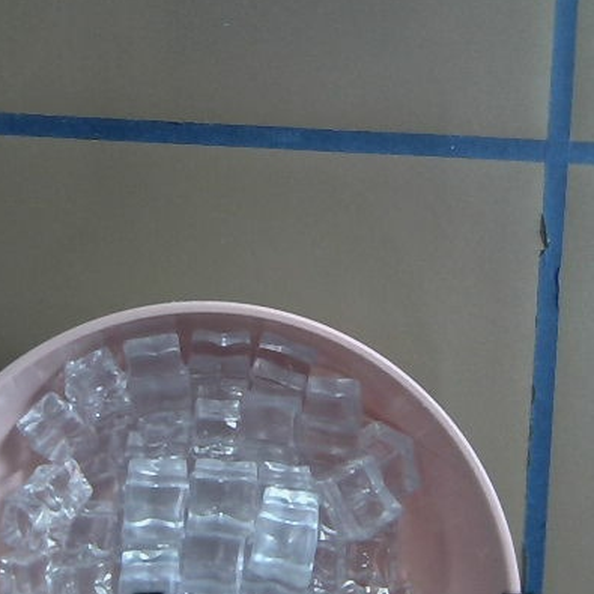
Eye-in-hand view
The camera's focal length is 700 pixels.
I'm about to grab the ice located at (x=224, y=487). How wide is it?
approx. 2.5 centimetres
